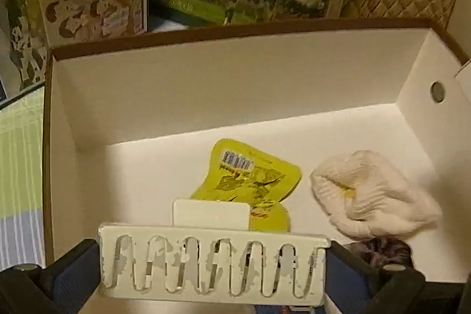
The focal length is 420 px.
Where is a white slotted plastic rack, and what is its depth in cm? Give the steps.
Position in the image: (212, 270)
Edge pixels: (100, 246), (325, 257)
Apparent size = √((325 − 100)² + (257 − 246)²) = 225 px
Actual size ≈ 7.8 cm
Distance from the camera = focal length × actual size / apparent size = 420 × 7.8 / 225 = 14.6 cm
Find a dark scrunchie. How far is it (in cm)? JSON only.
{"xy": [382, 253], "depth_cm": 28.7}
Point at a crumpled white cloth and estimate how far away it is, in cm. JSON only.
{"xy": [372, 199], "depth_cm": 30.0}
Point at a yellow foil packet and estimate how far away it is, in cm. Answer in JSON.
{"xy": [248, 182], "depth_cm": 33.6}
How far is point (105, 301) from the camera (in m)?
0.282
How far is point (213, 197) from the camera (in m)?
0.333
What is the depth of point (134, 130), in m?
0.368
